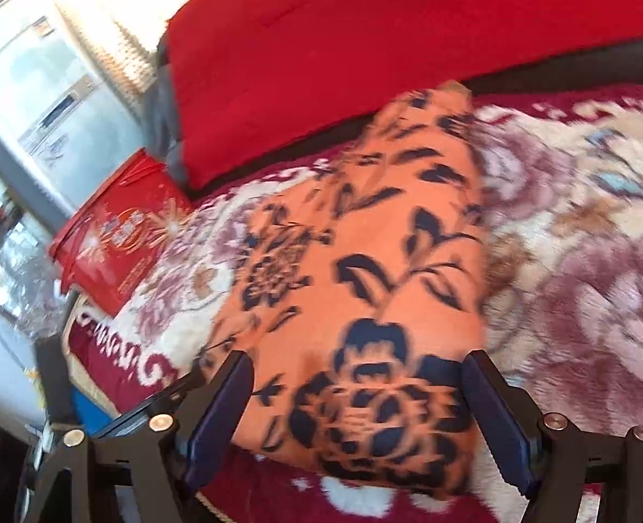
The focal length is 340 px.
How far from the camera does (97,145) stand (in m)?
1.046

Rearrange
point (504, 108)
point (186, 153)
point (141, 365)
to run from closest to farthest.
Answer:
point (504, 108) < point (141, 365) < point (186, 153)

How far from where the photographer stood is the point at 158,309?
1.428 ft

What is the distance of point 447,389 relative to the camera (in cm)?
10.7

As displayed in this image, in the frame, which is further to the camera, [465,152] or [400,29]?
[400,29]

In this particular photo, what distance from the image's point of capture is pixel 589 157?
0.189m

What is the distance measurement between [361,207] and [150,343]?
1.140ft

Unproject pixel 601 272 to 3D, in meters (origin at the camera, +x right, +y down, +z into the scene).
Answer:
(0.155, 0.007, 0.138)

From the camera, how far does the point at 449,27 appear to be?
1.117ft

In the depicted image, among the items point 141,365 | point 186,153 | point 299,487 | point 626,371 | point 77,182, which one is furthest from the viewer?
point 77,182

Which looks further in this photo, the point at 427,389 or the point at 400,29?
the point at 400,29

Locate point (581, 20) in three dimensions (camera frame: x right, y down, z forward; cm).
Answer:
(30.4, -29.6, 22.7)

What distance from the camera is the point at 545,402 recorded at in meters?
0.122

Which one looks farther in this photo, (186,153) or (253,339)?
(186,153)

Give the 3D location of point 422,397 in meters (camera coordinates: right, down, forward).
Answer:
(0.035, 0.049, 0.108)

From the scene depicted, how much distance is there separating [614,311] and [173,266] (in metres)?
0.559

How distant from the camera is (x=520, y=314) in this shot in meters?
0.157

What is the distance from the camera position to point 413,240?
0.149 m

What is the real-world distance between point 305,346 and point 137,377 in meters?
0.329

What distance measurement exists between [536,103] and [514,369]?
0.984 feet

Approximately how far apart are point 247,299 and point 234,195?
0.356 metres

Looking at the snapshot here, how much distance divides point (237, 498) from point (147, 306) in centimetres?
35.5

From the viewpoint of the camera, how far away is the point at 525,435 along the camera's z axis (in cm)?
6.2
